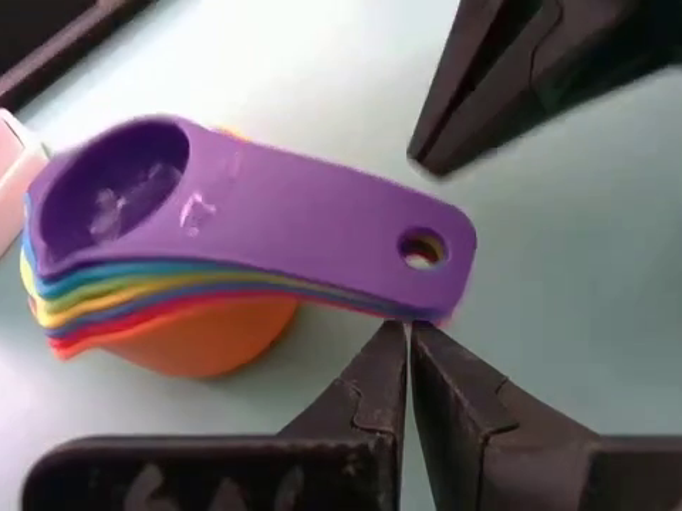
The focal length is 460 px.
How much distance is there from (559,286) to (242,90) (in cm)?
20.9

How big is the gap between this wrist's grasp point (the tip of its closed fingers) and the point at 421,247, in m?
0.024

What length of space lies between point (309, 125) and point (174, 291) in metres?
0.140

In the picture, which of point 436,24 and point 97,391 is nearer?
point 97,391

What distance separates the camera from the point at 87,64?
35.6 cm

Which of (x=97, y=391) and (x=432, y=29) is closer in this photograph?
(x=97, y=391)

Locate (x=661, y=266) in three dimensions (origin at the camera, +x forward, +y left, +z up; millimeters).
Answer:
(144, -105, -3)

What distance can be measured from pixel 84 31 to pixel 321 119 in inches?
10.36

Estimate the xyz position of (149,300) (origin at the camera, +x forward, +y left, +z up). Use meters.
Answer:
(0.124, 0.051, -0.012)

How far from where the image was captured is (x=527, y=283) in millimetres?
155

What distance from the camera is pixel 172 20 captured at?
355 mm

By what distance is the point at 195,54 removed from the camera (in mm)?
315

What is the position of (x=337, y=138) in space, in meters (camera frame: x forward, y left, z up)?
(0.224, 0.001, 0.057)

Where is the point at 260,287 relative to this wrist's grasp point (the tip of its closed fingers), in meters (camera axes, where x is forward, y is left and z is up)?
(0.006, 0.036, 0.012)

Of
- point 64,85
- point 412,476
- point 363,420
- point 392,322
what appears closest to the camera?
point 363,420

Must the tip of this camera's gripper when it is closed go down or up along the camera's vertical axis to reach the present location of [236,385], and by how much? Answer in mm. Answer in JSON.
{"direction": "down", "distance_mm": 27}

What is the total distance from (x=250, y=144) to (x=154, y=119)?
42mm

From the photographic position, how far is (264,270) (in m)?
0.109

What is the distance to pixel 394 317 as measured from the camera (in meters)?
0.109

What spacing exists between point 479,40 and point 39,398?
211 millimetres

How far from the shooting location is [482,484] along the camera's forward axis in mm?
57

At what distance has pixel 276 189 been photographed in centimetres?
12.0

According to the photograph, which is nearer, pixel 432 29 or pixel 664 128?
pixel 664 128

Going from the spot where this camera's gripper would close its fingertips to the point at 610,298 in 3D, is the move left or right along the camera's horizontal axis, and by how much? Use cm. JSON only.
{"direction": "right", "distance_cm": 7.1}

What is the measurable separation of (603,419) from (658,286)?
4.8cm

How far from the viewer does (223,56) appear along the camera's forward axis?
0.302 m

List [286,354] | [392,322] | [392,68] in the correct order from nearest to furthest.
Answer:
[392,322], [286,354], [392,68]
